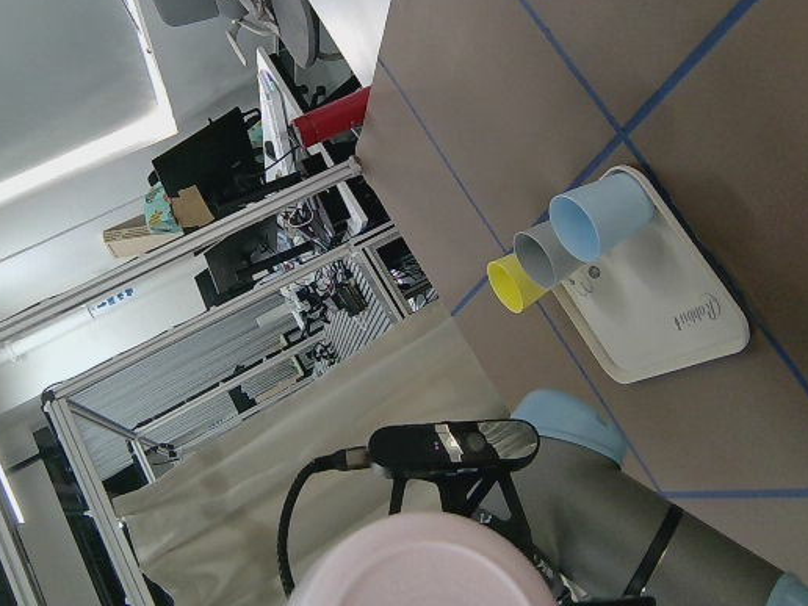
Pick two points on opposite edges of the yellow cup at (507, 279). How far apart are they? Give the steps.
Real size ≈ 7.8 cm
Endpoints: (492, 262), (530, 304)
Size in the image = √((530 − 492)² + (304 − 262)²) = 57 px
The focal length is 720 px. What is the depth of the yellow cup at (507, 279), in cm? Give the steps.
Depth = focal length × real size / size in the image = 720 × 7.8 / 57 = 98.5 cm
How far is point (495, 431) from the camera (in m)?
0.436
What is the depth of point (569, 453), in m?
0.496
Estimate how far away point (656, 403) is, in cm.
91.9
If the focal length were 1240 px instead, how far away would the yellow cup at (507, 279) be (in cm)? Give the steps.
Depth = focal length × real size / size in the image = 1240 × 7.8 / 57 = 169.7 cm
